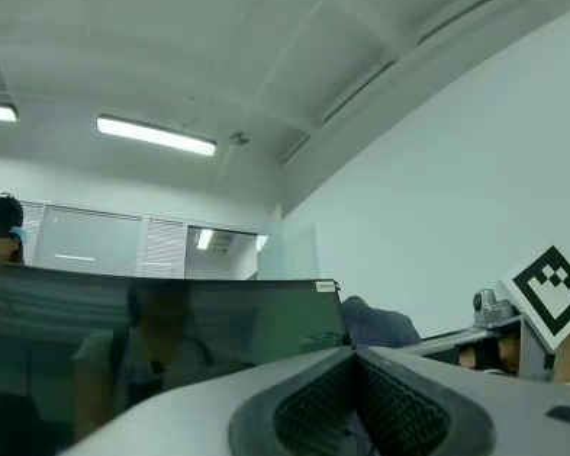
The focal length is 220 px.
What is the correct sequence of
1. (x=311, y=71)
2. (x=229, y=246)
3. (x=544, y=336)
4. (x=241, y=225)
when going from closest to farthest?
(x=544, y=336), (x=311, y=71), (x=241, y=225), (x=229, y=246)

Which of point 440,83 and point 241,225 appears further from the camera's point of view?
point 241,225

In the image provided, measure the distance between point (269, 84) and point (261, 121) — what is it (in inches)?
23.48

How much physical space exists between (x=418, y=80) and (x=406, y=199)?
4.303 ft

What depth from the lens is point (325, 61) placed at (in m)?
2.110

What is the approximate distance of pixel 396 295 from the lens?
1.329 metres

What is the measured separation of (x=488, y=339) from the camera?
3.85 inches

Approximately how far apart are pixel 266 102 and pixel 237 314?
9.373ft

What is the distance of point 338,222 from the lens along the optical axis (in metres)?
2.012

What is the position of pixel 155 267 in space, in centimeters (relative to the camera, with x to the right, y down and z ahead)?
(-139.6, 40.4, 230.7)

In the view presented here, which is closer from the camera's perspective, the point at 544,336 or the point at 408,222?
the point at 544,336

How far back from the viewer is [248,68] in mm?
2225

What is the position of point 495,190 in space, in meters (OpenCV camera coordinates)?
(1.121, -0.226, 0.833)

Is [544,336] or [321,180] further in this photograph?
[321,180]

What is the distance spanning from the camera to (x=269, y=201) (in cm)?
332.0

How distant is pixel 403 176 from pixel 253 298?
1.602m

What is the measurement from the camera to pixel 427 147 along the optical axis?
1270 millimetres

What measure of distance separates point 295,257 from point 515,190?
7.323 ft

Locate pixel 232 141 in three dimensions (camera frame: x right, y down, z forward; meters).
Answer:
(-0.542, -0.853, 2.189)

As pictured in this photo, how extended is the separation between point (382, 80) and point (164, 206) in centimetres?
281.5

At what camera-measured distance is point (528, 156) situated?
0.665 metres

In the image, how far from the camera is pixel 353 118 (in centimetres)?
239.9

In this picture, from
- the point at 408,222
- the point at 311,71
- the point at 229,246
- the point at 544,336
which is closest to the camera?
the point at 544,336
